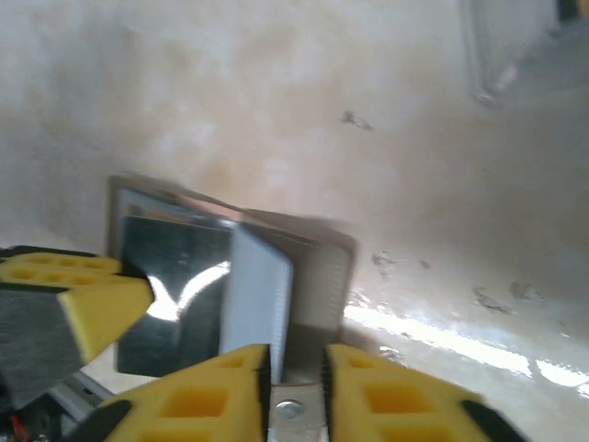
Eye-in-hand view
Operator: How far apart, point to point, are the surface at [176, 367] and the surface at [249, 191] (inches)? Answer in a sentence.
Robot: They're about 3.9 inches apart.
Operator: Farther one, the surface at [346, 405] or the surface at [246, 55]? Answer in a sentence.
Robot: That's the surface at [246, 55].
Operator: What depth would a depth sensor at the camera report for the surface at [546, 363] (inches)? Answer in a sentence.
Robot: It's roughly 4.4 inches from the lens.
Operator: distance from camera to the surface at [249, 191] (inches)? Tell me briefly.
Robot: Close to 6.7 inches.
Operator: I'm trying to figure out if the surface at [459, 172] or the surface at [150, 112] is closer to the camera. Which? Answer in a sentence.
Robot: The closer one is the surface at [459, 172].
